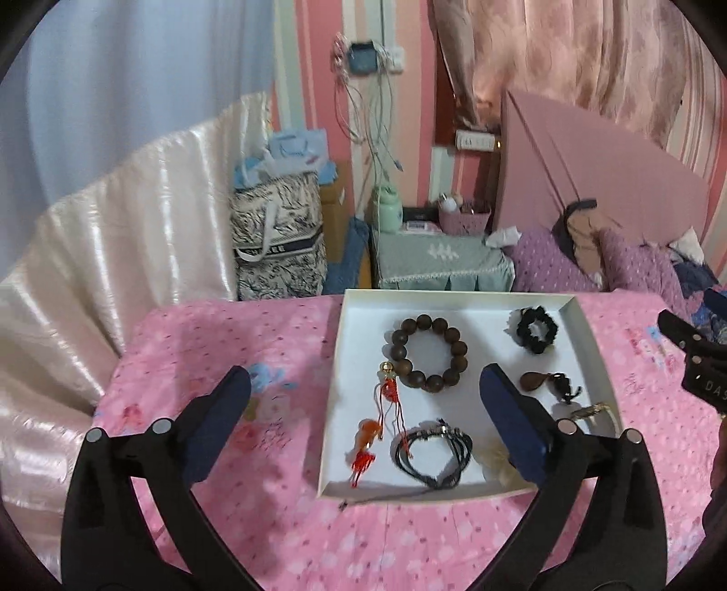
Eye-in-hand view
In this picture, how far from the camera is the spot at pixel [550, 106]? Roughly is fine. Don't use digits. six hundred sixty-five millimetres
In this picture, how far from the camera is the spot at pixel [223, 499]? Roughly is fine. Don't use digits. one hundred eighty-nine millimetres
In this picture, how far from the camera is the spot at pixel [296, 338]? Roughly is fine. Don't use digits. three hundred twenty-four millimetres
